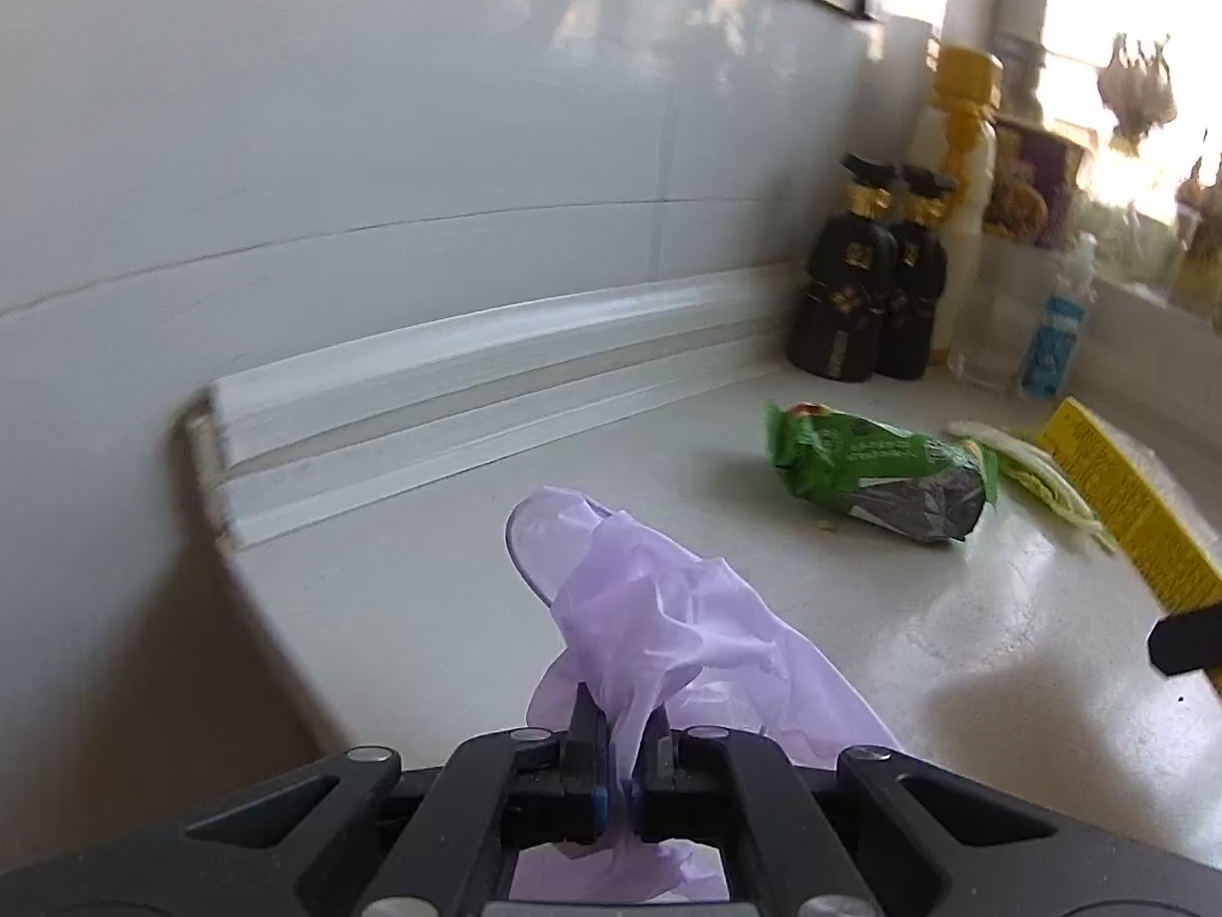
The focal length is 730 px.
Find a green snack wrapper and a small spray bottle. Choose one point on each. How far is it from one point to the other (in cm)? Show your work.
Green snack wrapper: at (881, 473), depth ≈ 28.7 cm
Small spray bottle: at (1061, 329), depth ≈ 44.4 cm
Difference in the image plane ≈ 24.3 cm
Depth difference = 44.4 - 28.7 = 15.7 cm
Straight-line distance = sqrt(difference in the image plane^2 + depth difference^2) = sqrt(24.3^2 + 15.7^2) = 28.9 cm
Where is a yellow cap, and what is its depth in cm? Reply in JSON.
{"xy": [967, 76], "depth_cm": 38.7}
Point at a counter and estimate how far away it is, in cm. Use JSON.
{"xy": [970, 647], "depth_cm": 25.2}
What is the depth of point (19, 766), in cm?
22.5
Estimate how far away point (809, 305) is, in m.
0.439
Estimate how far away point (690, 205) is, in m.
0.363
